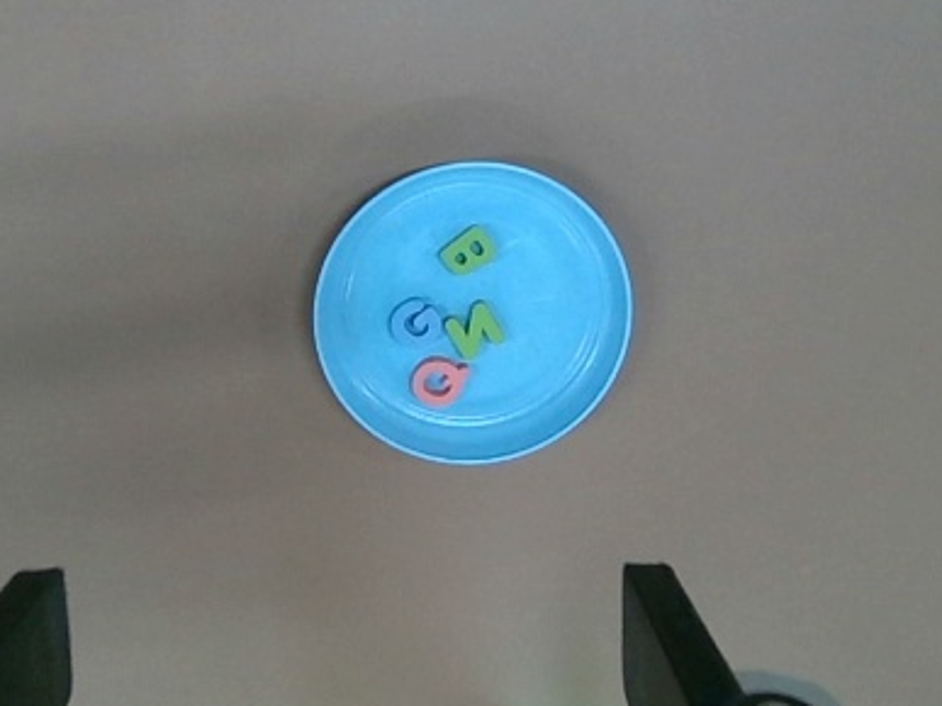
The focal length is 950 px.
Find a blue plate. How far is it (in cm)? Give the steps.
Position in the image: (475, 298)
Endpoints: (315, 314), (631, 314)
Size in pixels = 631 - 315 = 316 px
Physical size ~ 19.6 cm
Depth = focal length * physical size / size in pixels = 950 * 19.6 / 316 = 58.9 cm
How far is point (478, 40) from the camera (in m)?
0.563
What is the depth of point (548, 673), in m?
0.673
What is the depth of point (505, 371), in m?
0.609
